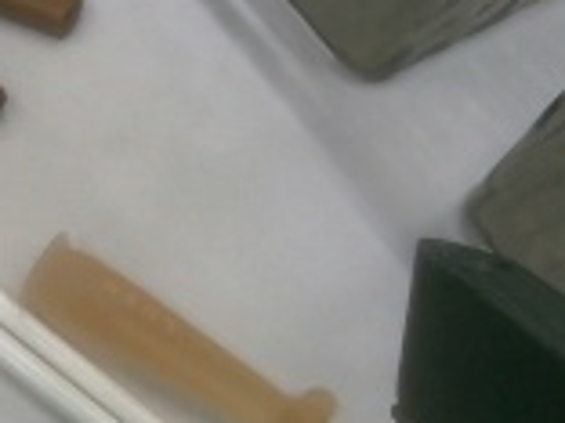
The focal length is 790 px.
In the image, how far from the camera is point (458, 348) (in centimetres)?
9.5

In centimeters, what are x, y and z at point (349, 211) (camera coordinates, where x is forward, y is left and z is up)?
(22.9, -1.7, 0.0)

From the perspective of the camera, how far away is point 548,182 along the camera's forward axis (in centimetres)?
20.7

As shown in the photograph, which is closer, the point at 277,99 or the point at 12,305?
the point at 12,305

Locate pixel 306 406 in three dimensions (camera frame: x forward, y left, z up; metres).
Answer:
(0.189, -0.005, -0.046)

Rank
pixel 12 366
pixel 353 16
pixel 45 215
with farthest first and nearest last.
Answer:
pixel 353 16 > pixel 45 215 > pixel 12 366

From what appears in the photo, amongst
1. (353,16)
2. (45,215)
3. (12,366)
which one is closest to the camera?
(12,366)

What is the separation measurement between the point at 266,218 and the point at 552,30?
124 mm

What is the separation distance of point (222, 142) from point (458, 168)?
0.227 feet

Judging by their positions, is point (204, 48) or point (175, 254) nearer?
point (175, 254)

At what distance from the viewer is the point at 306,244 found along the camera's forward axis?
221mm

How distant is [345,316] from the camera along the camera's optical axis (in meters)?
0.214

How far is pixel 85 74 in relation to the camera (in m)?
0.228

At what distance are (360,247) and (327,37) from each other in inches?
2.69

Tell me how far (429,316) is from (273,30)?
170mm

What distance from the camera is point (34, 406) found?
180 millimetres

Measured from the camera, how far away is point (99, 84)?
0.228m

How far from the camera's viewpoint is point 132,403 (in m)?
0.187

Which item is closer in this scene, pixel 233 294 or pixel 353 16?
pixel 233 294

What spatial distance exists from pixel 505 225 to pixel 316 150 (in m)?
0.054

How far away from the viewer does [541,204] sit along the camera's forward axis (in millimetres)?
212

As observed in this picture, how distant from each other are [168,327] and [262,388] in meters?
0.026

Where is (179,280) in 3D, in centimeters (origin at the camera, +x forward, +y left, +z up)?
(20.5, 2.7, -1.8)
